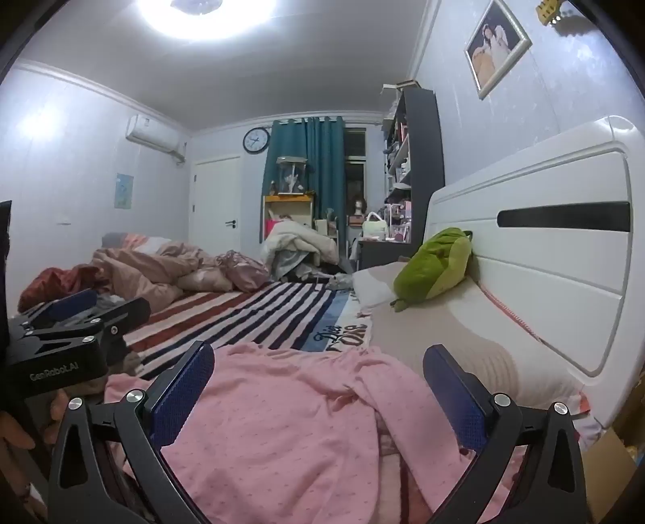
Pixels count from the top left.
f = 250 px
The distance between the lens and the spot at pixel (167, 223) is 300.6 cm.
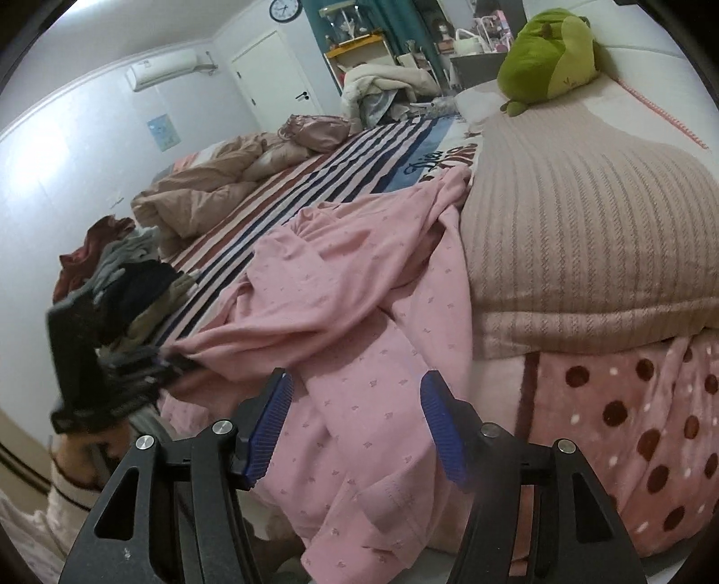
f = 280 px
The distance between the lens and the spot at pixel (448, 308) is 19.4 cm.
